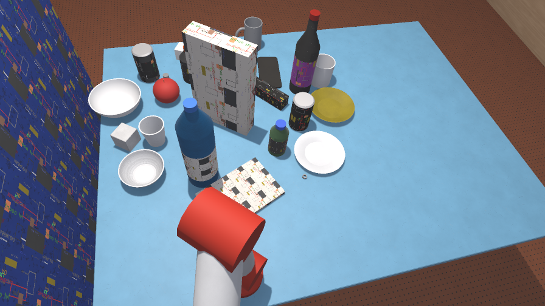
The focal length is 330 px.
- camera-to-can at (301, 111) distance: 99.3 cm
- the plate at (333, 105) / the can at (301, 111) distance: 20.5 cm
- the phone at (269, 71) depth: 121.2 cm
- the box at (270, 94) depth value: 110.1 cm
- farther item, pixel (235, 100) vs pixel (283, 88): Pixel (283, 88)
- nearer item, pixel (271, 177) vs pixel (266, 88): Pixel (271, 177)
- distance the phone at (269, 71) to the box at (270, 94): 15.3 cm
